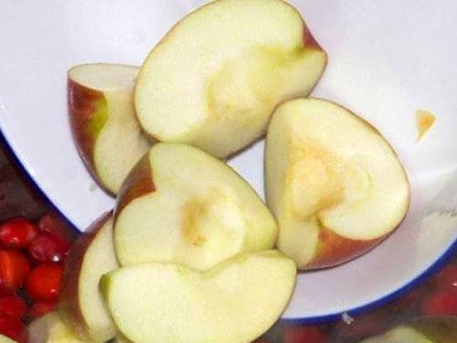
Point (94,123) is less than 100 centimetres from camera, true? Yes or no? yes
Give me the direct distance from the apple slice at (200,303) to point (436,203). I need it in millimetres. Around 90 millimetres, point to point.
